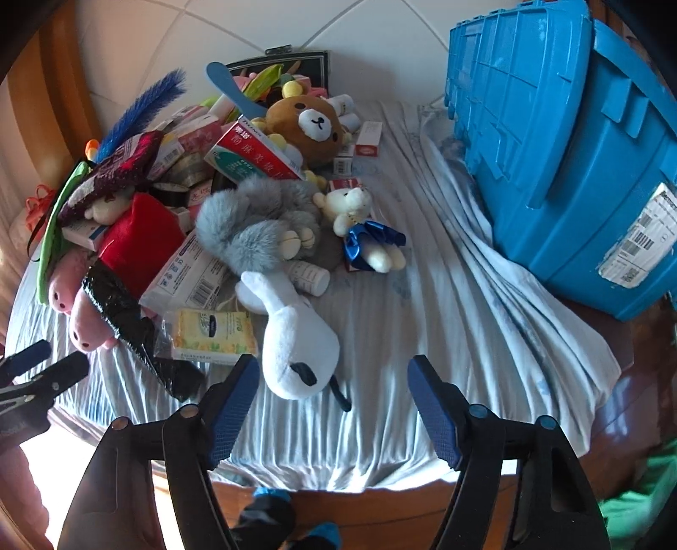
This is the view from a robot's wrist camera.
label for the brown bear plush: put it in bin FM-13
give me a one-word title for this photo clutter
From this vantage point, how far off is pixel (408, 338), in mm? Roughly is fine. Approx. 238 millimeters
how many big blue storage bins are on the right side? there's one big blue bin on the right.
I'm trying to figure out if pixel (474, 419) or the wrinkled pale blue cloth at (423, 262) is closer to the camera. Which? Pixel (474, 419)
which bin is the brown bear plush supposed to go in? bin FM-13
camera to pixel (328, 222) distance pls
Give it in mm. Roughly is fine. Approx. 292 millimeters
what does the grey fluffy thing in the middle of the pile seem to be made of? it looks like it's made of soft faux fur.
